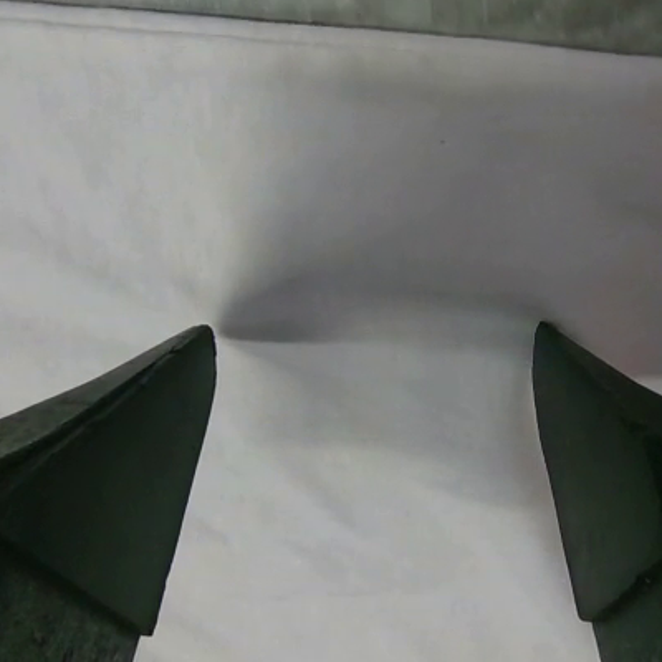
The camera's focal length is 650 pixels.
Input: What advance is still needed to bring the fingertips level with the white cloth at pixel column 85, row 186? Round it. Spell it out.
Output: Three centimetres.
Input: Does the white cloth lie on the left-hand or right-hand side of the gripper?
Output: Left.
